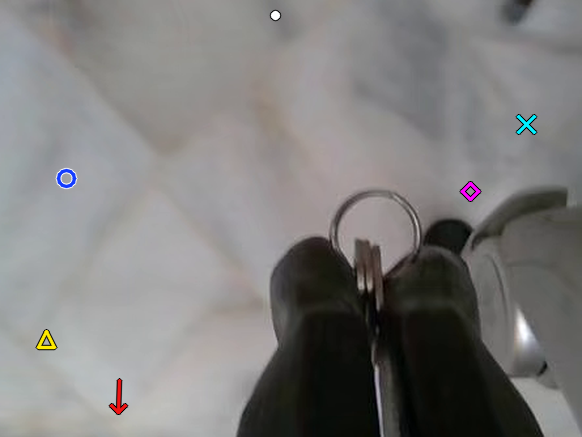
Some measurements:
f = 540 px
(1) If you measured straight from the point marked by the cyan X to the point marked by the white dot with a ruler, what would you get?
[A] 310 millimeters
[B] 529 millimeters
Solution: [A]
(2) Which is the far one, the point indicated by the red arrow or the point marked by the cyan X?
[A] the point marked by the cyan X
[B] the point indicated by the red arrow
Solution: [B]
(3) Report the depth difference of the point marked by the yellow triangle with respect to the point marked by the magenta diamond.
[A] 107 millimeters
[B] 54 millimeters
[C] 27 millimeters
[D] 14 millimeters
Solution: [A]
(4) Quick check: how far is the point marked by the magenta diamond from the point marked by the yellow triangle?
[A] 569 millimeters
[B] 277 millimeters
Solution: [A]
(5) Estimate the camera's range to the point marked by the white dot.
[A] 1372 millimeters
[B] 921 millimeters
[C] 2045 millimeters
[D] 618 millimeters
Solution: [D]
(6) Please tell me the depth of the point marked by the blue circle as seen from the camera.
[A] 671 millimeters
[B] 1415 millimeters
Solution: [A]
